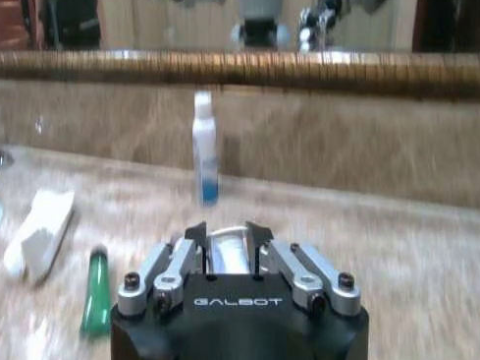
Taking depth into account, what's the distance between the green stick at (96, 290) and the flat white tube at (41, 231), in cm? 10.7cm
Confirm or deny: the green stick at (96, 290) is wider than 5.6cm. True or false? false
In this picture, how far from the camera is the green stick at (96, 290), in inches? 15.0in
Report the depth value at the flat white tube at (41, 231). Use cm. 42.4cm
